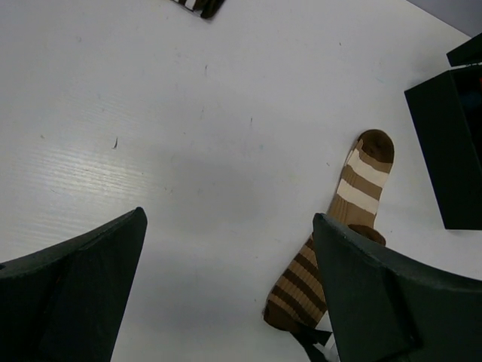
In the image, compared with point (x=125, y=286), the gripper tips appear higher.
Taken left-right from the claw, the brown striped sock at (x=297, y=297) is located 8 centimetres to the right.
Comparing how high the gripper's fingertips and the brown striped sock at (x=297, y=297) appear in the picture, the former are higher.
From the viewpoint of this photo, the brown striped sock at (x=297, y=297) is 37 centimetres away.
